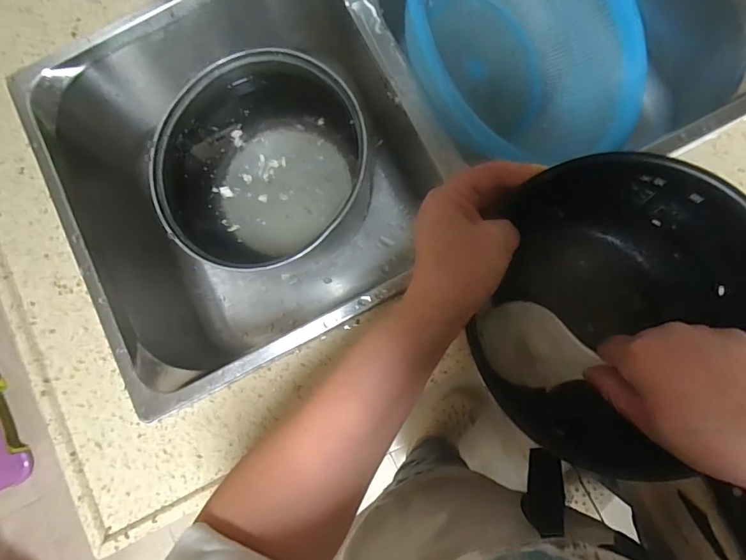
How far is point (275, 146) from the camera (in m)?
0.48
